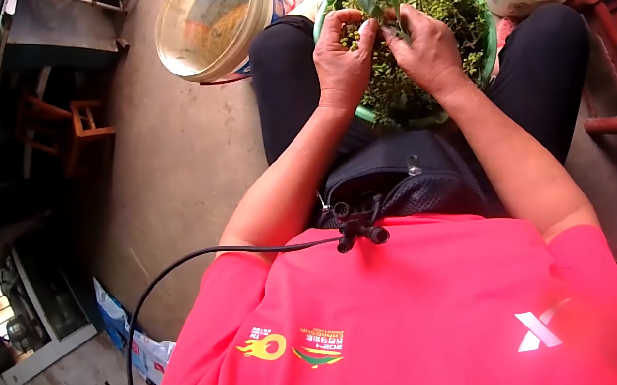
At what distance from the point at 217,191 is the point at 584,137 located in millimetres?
1225

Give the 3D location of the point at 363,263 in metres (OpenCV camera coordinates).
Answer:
(0.043, 0.058, 0.232)

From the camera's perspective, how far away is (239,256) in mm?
312

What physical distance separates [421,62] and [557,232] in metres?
0.25

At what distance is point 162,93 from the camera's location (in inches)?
40.88

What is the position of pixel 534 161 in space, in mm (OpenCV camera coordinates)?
(240, -29, 249)

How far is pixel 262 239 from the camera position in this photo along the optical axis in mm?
349

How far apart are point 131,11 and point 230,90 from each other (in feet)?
2.71

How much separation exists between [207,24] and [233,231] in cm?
68.5

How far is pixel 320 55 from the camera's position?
1.073 feet

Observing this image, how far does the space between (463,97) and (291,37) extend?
288 millimetres

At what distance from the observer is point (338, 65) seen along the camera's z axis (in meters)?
0.32

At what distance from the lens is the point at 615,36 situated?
293 mm

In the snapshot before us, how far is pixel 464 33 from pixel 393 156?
0.941 ft

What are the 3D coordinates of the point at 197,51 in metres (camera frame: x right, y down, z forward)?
(-0.328, -0.377, 0.721)

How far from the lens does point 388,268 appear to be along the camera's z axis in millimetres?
223

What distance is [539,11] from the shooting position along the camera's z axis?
0.820ft

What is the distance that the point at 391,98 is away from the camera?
44.3cm
